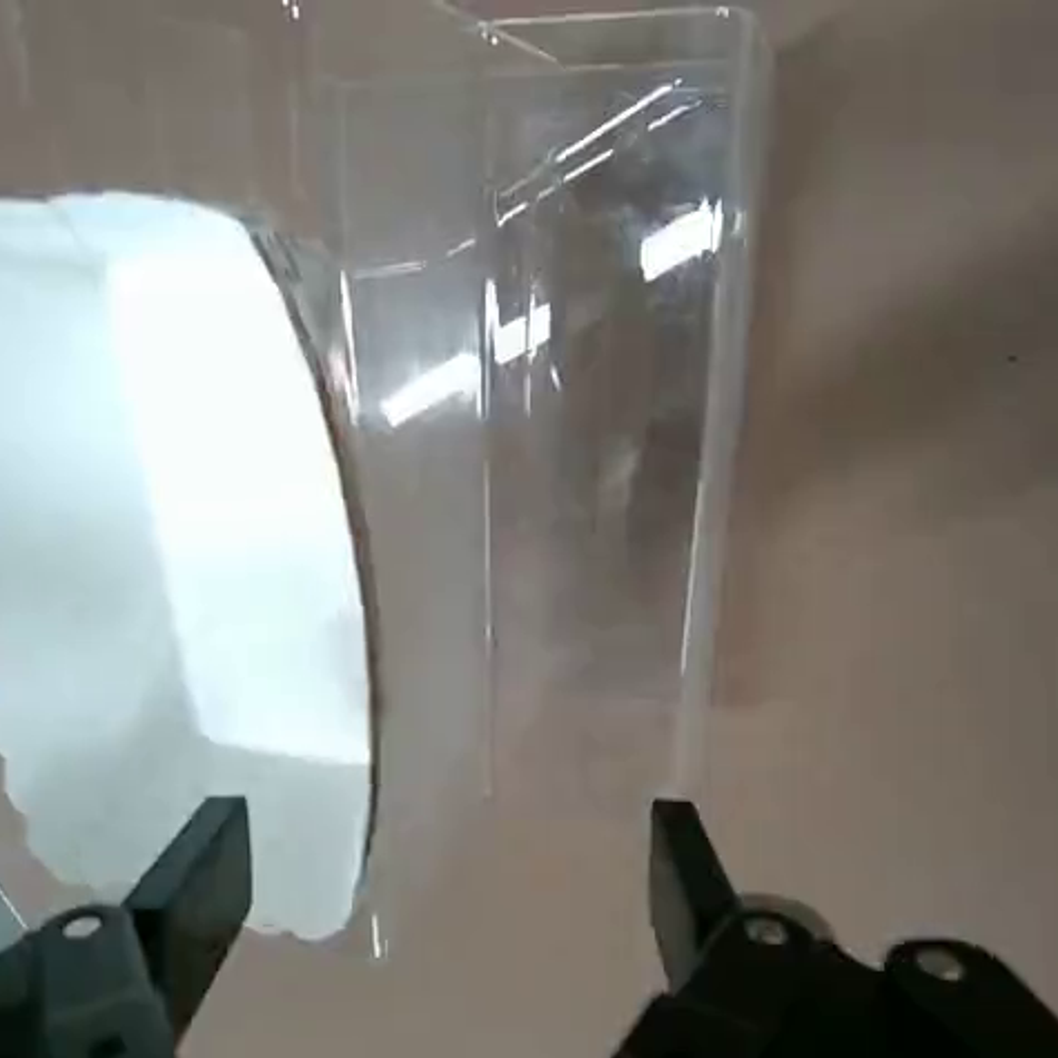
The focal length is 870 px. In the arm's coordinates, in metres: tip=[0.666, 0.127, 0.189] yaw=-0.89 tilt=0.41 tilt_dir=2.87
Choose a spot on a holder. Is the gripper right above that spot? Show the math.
Holder: at (119, 557)
Going straight down, the gripper lands at: (648, 520)
Gap right in the image ≈ -0.117 m
Gap up in the image ≈ 0.020 m (measured parallel to the ground, though from here the point appears below the landing spot)
Image right, in the arm's axes = (cos(yaw), sin(yaw)) = (cos(-0.89), sin(-0.89)) = (0.629, -0.777)
Image up, in the arm's axes = (-sin(yaw), cos(yaw)) = (0.777, 0.629)
Move = gap right × image right + gap up × image up = -0.117 × (0.629, -0.777) + 0.020 × (0.777, 0.629) = (-0.058, 0.103) m
New position = tip + move = (0.666, 0.127) + (-0.058, 0.103) = (0.608, 0.230) m
Length of the move = √((-0.058)² + 0.103²) = 0.118 m
Lined up (within 0.02 m)? 0.118 ≥ 0.02, so no
